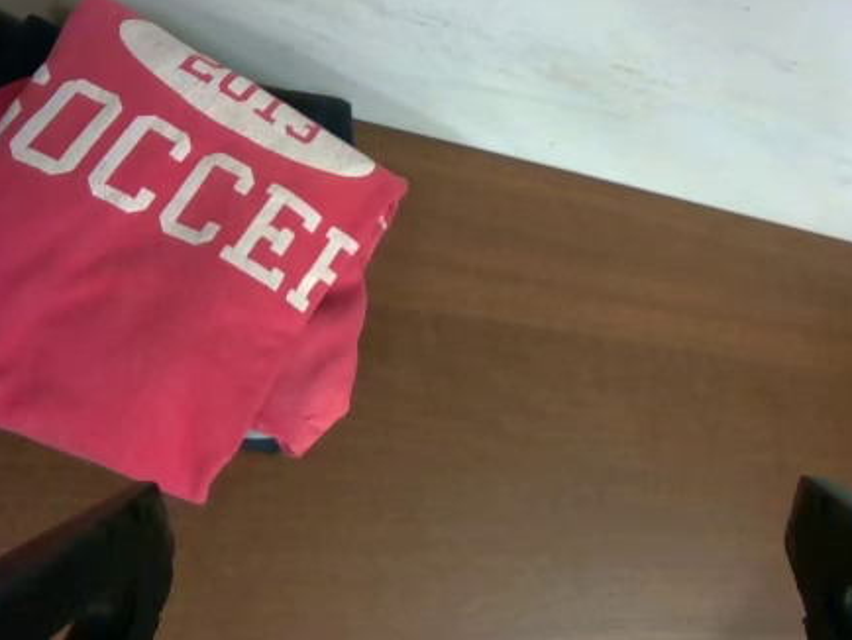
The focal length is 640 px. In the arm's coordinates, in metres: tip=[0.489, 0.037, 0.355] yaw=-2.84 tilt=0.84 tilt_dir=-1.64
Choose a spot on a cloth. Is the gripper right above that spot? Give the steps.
Cloth: pixel (101, 307)
Going straight down, the gripper lands at: (274, 496)
Error right in the image: about -0.098 m
Error up in the image: about 0.085 m
Image right, in the arm's axes = (cos(yaw), sin(yaw)) = (cos(-2.84), sin(-2.84)) = (-0.955, -0.297)
Image up, in the arm's axes = (-sin(yaw), cos(yaw)) = (0.297, -0.955)
Move = error right * image right + error up * image up = -0.098 * (-0.955, -0.297) + 0.085 * (0.297, -0.955) = (0.119, -0.052) m
Target = tip + move = (0.489, 0.037) + (0.119, -0.052) = (0.608, -0.015) m
Length of the move = sqrt(0.119^2 + (-0.052)^2) = 0.130 m
Lined up (within 0.02 m)? 0.130 >= 0.02, so no
